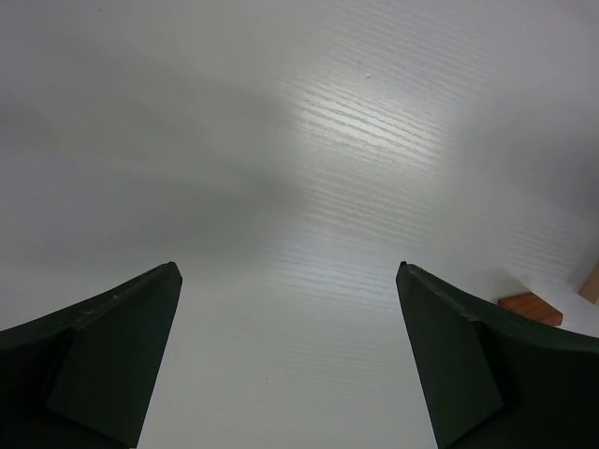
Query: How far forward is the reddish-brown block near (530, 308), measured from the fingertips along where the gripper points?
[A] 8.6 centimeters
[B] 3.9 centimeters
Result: [B] 3.9 centimeters
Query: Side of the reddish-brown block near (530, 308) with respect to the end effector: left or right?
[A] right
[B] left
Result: [A] right
